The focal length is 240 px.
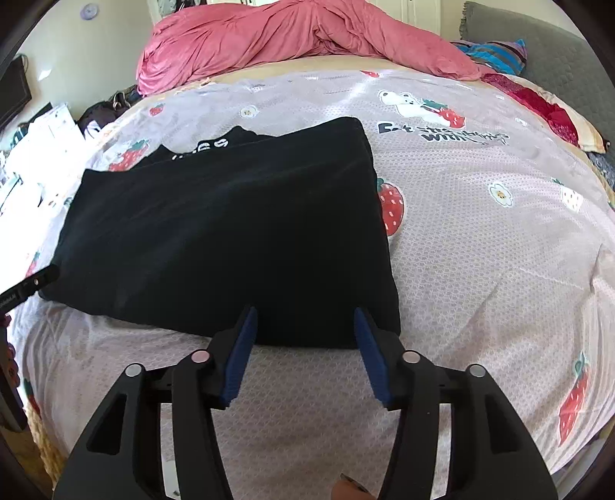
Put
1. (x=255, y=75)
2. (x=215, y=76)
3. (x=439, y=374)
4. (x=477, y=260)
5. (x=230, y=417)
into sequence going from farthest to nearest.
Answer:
(x=215, y=76)
(x=255, y=75)
(x=477, y=260)
(x=230, y=417)
(x=439, y=374)

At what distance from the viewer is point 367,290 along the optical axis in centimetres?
12.9

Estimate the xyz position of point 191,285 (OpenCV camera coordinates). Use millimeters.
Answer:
(-73, 21, 138)

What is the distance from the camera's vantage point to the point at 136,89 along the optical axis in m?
1.42

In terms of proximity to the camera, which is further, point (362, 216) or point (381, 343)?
point (362, 216)

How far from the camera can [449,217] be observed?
17.1 centimetres

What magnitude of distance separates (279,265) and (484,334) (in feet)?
0.44

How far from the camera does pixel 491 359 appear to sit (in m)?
0.09

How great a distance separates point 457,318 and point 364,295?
0.208 feet

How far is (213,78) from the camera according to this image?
708mm

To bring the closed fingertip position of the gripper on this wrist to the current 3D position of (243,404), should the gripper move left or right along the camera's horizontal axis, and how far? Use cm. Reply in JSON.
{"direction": "left", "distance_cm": 3.6}

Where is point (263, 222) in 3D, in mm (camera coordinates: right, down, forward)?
(-27, -20, 151)

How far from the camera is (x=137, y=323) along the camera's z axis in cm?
13.1

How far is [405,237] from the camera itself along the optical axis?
0.16m

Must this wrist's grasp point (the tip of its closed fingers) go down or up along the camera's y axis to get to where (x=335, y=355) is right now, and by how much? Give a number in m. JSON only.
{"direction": "down", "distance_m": 0.020}

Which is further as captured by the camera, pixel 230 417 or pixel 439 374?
pixel 230 417

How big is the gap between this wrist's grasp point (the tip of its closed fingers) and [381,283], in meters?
0.05

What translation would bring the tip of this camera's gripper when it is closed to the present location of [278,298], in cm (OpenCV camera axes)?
(-1.7, -1.1, 0.2)

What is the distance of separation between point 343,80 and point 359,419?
0.57 m

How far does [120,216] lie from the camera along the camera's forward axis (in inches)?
7.73

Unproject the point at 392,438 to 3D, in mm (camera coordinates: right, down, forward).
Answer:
(43, 92, 85)

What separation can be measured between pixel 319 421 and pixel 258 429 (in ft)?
0.11

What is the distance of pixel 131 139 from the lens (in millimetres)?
387

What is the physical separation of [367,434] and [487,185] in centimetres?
25.3

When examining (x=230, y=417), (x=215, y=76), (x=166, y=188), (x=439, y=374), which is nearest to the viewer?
(x=439, y=374)

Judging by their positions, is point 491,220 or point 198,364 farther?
point 491,220

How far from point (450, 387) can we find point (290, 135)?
0.825 feet
